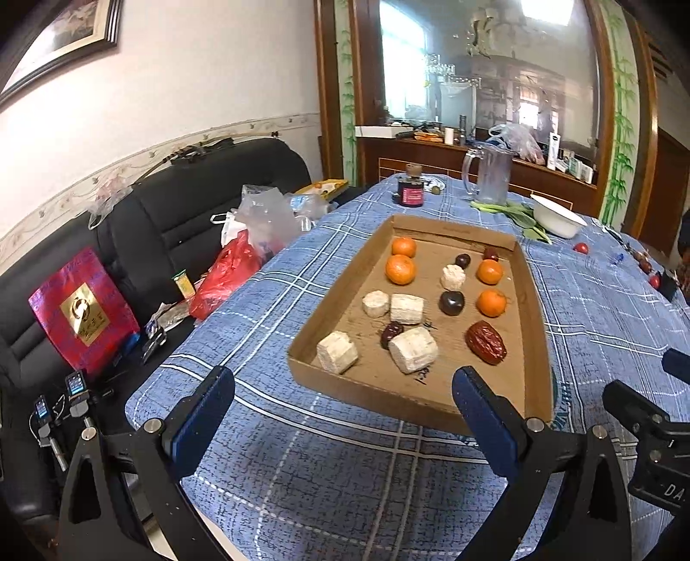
the spot at 342,171 distance from the spot at 136,345 (metres) ... 1.483
foreground pick, the spot at 136,345 vs the spot at 460,236 ... spot at 460,236
depth to the spot at 315,363 (metres) ... 0.223
larger camera distance the spot at 434,327 or the spot at 147,408 ... spot at 434,327
3D distance between the spot at 315,363 and the spot at 434,327 (metres) ... 0.120
